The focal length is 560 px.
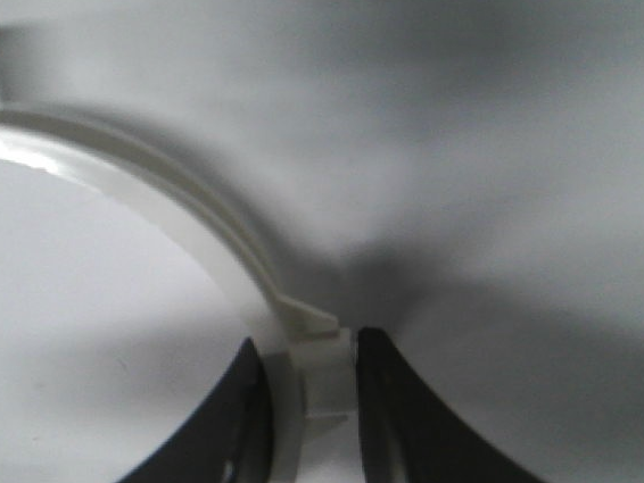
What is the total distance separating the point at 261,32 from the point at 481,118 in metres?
0.047

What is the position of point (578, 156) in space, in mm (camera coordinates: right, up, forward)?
(52, 17, 116)

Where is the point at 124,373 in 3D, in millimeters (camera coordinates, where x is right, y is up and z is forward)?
(-46, -31, 131)

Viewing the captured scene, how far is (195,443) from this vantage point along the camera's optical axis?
0.076 metres

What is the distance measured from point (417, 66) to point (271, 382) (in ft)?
0.219

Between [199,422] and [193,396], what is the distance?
0.178 feet

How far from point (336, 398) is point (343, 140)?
5.3 centimetres

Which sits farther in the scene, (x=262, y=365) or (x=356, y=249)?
(x=356, y=249)

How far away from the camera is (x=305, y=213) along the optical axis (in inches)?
4.72

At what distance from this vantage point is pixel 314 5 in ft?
0.353

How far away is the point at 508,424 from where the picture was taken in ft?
0.444

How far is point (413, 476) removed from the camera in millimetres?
68

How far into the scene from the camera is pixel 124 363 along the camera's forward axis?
131 millimetres

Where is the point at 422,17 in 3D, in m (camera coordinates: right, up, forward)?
(0.019, 0.043, 0.108)

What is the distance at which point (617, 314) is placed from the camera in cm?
12.7

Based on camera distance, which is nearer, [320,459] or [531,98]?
[531,98]

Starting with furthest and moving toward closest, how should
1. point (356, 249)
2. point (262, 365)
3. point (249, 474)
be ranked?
1. point (356, 249)
2. point (262, 365)
3. point (249, 474)

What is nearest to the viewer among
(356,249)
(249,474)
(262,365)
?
(249,474)

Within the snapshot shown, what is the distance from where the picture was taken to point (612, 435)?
0.447 feet

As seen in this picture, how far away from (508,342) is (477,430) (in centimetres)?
2.4

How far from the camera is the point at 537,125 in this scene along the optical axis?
0.374ft
